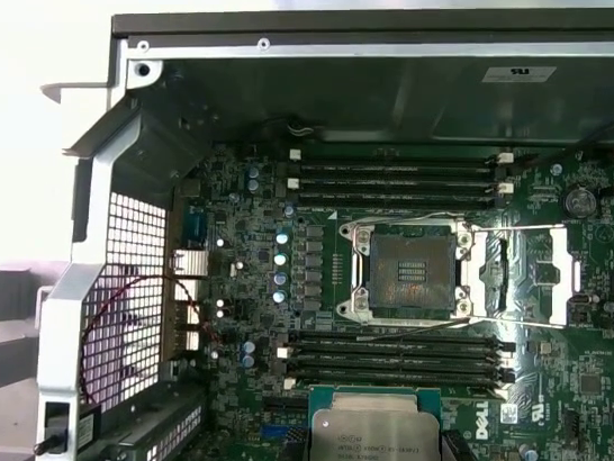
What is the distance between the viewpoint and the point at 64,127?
0.186 metres

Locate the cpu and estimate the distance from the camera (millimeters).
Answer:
(371,446), 135 millimeters

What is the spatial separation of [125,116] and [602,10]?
7.64 inches

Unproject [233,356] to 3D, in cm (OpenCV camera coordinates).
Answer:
(-5.2, 9.0, 31.5)

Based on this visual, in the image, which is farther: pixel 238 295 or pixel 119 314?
pixel 238 295

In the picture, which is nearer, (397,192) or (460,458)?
(460,458)

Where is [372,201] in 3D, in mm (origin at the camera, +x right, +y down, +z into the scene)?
(46, -20, 313)

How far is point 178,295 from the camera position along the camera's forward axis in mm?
295

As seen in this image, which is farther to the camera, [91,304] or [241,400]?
[241,400]

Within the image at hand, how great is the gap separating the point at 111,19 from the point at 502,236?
0.262 m

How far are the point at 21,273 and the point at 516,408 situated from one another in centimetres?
37.8

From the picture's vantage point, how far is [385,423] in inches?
5.34

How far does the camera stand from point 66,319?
0.570ft

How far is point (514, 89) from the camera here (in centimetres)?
20.9

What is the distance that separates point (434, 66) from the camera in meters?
0.184

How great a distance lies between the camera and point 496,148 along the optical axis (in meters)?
0.308

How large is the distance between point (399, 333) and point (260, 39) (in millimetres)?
210

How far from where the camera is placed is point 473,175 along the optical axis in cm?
30.6
